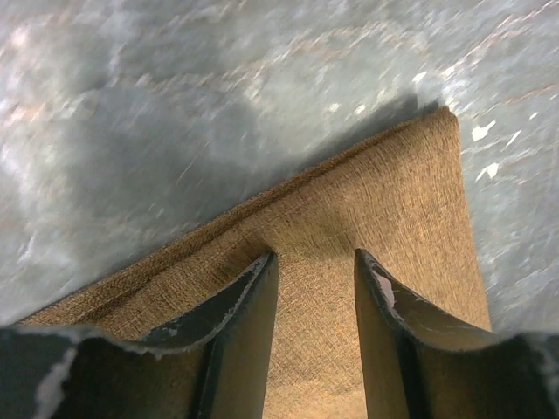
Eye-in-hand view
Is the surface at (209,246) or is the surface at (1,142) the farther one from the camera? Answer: the surface at (209,246)
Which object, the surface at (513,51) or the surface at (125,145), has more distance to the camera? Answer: the surface at (513,51)
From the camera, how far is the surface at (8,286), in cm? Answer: around 12.5 cm
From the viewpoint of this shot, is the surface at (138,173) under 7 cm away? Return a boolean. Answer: false
